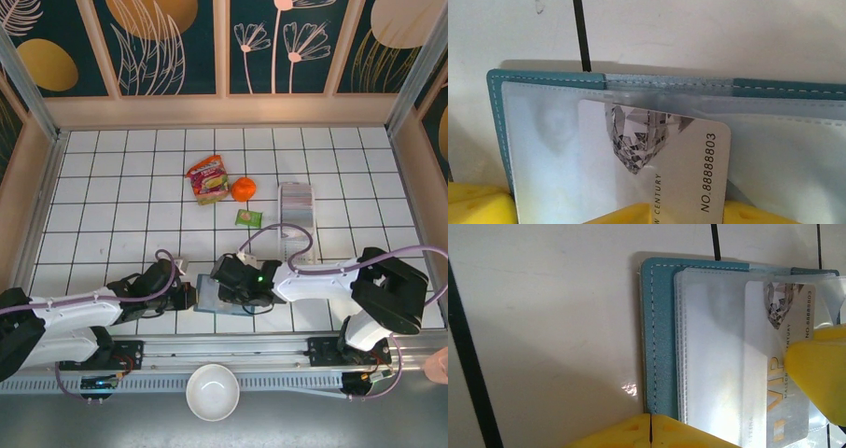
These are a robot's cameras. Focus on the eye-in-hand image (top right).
[request] Distance, please: fingertips to the credit card at (664,153). Answer in centimetres. Round it.
[reply] roughly 2 centimetres
